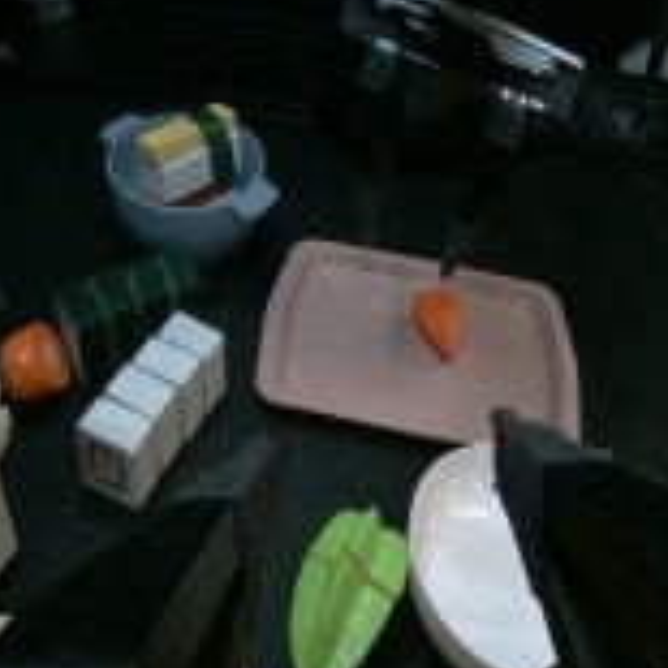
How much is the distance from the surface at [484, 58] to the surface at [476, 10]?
About 0.8 in.

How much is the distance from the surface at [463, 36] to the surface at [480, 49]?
About 0.4 in.

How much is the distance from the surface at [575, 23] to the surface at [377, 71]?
About 23.7 in.

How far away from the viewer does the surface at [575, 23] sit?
About 33.8 in.

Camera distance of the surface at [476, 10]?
About 14.1 in.

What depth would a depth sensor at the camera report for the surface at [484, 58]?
About 14.2 in.

